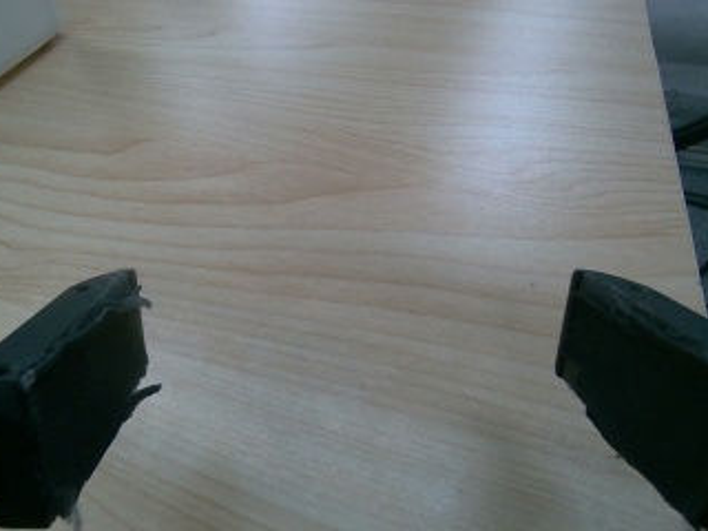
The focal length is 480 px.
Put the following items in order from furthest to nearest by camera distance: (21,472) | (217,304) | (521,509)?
(217,304)
(521,509)
(21,472)

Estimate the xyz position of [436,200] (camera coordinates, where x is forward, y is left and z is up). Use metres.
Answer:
(0.166, -0.028, 0.022)

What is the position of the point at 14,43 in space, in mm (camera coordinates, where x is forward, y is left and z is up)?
(219, 166, 109)

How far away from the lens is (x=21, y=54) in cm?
22.4

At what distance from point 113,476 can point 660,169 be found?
0.640ft

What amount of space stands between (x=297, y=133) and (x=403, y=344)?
102mm

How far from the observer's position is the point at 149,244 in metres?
0.153

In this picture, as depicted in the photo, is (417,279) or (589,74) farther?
(589,74)

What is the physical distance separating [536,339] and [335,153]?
0.098 m

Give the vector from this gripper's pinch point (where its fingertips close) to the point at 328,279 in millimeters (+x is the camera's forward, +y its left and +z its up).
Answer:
(31, 6, 2)

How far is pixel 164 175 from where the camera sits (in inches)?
6.88

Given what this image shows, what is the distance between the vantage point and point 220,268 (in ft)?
0.480

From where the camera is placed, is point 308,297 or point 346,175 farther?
point 346,175

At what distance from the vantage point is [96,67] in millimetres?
230

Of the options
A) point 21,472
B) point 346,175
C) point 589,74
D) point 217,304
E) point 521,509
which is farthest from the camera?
point 589,74

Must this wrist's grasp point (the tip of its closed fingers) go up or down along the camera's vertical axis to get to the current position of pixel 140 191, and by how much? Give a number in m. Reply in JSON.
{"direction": "up", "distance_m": 0.034}

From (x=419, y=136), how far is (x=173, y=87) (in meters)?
0.116

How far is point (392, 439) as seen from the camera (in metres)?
0.114

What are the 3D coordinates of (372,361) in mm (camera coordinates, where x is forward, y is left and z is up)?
(127, -5, -25)

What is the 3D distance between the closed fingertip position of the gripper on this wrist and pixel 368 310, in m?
0.025

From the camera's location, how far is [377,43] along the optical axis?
241 mm

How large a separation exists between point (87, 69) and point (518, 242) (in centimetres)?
21.8

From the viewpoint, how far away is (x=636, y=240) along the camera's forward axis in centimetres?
15.5

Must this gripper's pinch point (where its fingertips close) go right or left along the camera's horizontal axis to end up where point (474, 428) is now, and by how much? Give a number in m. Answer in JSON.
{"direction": "right", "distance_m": 0.029}

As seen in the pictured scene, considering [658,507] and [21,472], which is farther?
[658,507]

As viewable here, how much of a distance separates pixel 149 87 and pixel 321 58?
8.3 centimetres

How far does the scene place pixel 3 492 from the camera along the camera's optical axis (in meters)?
0.061
